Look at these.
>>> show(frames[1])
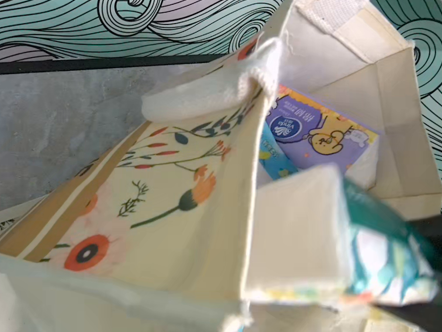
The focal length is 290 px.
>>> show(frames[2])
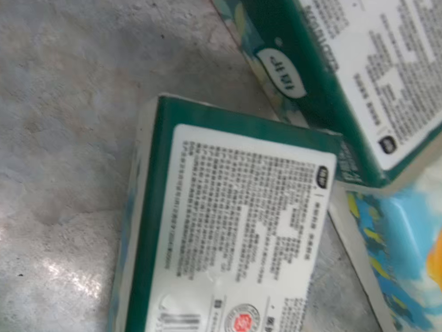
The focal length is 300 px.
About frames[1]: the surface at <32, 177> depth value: 13.9 inches.
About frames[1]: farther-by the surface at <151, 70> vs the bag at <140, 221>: 16.1 inches.
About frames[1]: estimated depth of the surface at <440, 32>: 24.4 inches.
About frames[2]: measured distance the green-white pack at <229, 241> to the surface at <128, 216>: 2.1 inches.
